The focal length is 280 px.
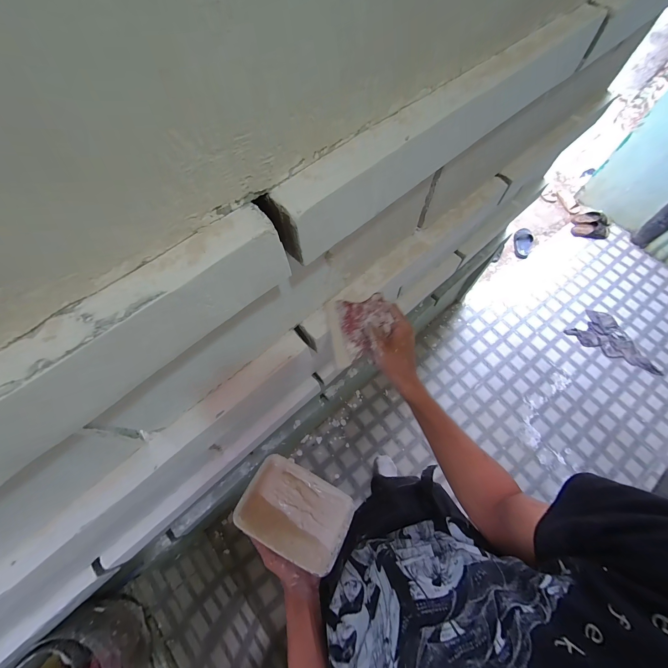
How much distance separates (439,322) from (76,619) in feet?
5.83

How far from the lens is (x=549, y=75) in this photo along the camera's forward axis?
413 mm

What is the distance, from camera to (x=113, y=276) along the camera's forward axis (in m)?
0.22

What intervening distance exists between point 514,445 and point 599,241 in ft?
5.08

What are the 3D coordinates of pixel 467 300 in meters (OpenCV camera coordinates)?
(0.847, -0.211, 1.807)

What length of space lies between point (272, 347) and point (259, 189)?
285 mm

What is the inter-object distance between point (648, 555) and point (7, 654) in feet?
3.36

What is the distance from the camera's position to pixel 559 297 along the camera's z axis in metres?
1.79

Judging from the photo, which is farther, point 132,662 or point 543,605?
point 132,662

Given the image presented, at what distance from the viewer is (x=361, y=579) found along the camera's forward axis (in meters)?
0.40

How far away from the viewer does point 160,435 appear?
0.44m

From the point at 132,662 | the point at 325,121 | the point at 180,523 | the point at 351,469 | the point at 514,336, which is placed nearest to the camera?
the point at 325,121

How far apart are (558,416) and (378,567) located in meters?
1.58

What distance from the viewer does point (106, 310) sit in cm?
21.7

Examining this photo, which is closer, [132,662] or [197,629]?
[132,662]

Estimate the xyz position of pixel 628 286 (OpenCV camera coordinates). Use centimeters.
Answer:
(183.7, -29.5, 177.4)

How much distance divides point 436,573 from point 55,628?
0.82m

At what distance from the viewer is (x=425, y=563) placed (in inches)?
13.60

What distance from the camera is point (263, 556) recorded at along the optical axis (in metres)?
0.42

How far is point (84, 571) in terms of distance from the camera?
0.58 m

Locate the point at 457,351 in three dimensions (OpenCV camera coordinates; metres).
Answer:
(0.729, 0.101, 1.671)

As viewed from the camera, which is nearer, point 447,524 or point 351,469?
point 447,524

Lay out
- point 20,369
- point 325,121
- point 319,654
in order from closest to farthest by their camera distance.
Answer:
point 20,369
point 325,121
point 319,654
